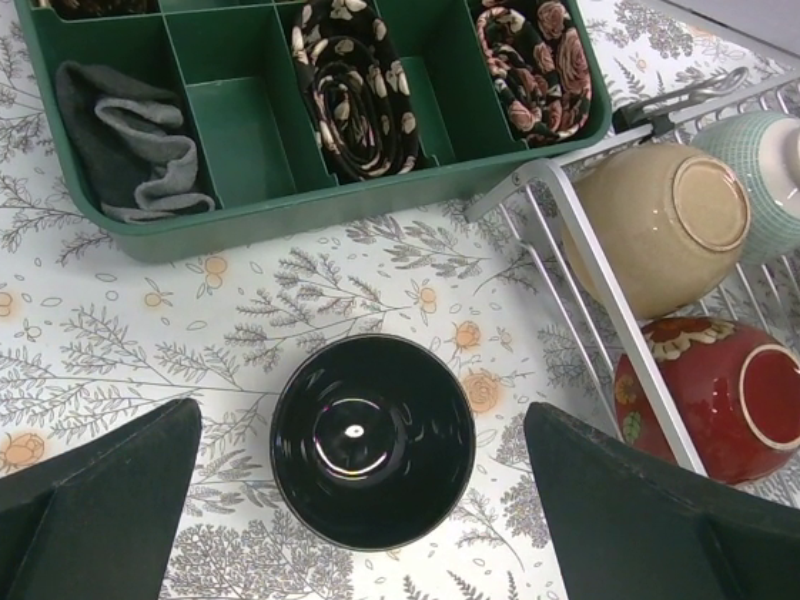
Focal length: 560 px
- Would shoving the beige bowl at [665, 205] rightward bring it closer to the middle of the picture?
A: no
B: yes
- A
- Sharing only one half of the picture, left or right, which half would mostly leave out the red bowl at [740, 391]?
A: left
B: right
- A
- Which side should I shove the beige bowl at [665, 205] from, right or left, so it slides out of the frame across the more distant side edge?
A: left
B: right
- B
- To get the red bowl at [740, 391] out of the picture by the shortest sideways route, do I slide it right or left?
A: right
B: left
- A
